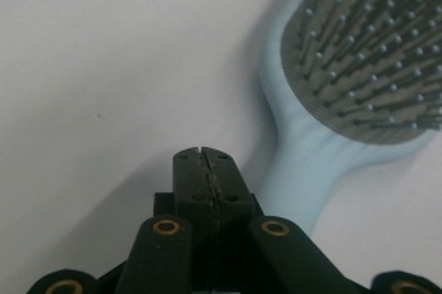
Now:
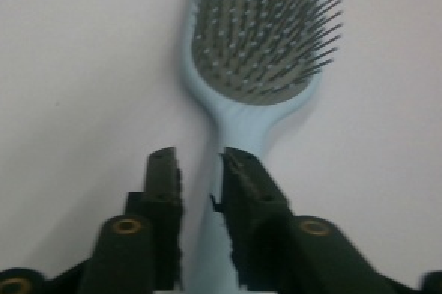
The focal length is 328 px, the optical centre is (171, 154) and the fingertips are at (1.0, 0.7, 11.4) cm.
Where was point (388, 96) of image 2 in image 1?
out of view
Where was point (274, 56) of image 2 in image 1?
[405, 75]
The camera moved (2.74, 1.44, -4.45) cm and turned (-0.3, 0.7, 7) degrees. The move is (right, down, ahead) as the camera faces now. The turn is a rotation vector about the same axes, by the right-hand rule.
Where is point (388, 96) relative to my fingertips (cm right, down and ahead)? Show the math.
Same point in image 1: out of view, so can't triangulate
Depth by eye ≈ 17.8 cm
Right of the camera = (x - centre x) × depth / focal length = (388 - 171) × 17.8 / 328 = 11.8 cm
Down from the camera = (y - centre y) × depth / focal length = (96 - 154) × 17.8 / 328 = -3.1 cm
Offset = (right, down, depth) - fingertips = (11.8, -3.1, 17.8) - (1.0, 0.7, 11.4) = (10.8, -3.8, 6.4) cm
Between the fingers? no
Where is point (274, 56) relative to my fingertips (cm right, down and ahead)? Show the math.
Same point in image 1: (405, 75)
Lens distortion: small
With the camera's turn undone = (405, 75) rotated by (0.3, -0.7, -7) degrees = (388, 46)
Disparity in x = 388 - 274 = 114 px
Pixels from centre = 388 - 171 = 217 px
Depth = (focal length × move right - pixels from centre × move ahead) / disparity = (328 × 2.74 - 217 × (-4.45)) / 114 = (898.72 - (-965.65)) / 114 = 1864.37 / 114 = 16.4 cm
Right of the camera = (x - centre x) × depth / focal length = (274 - 171) × 16.4 / 328 = 5.1 cm
Down from the camera = (y - centre y) × depth / focal length = (56 - 154) × 16.4 / 328 = -4.9 cm
Offset = (right, down, depth) - fingertips = (5.1, -4.9, 16.4) - (1.0, 0.7, 11.4) = (4.1, -5.6, 5.0) cm
Between the fingers? no
